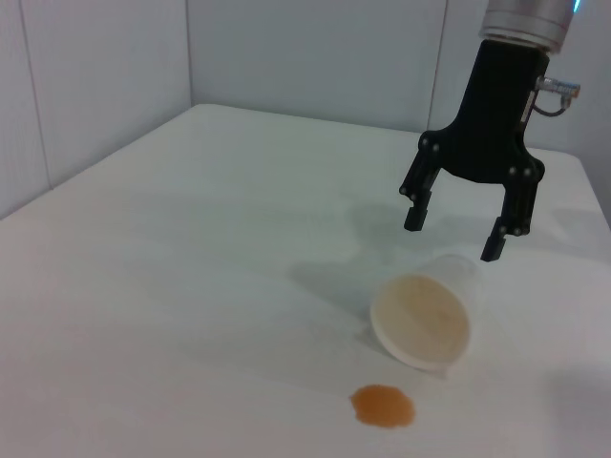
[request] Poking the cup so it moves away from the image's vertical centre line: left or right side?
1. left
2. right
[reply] 1.
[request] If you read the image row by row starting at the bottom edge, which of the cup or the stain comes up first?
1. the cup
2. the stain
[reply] 2.
